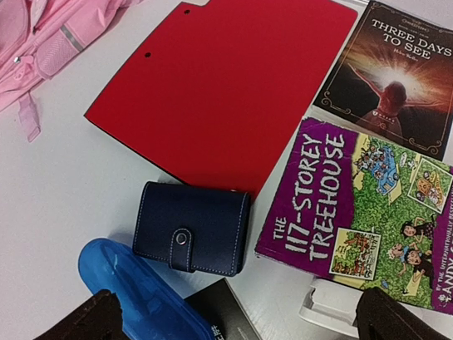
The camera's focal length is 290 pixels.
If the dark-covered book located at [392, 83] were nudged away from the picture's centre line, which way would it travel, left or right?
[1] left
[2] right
[2] right
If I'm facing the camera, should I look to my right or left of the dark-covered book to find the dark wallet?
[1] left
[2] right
[2] right
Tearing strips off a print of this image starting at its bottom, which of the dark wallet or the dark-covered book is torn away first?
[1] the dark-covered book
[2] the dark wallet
[2] the dark wallet
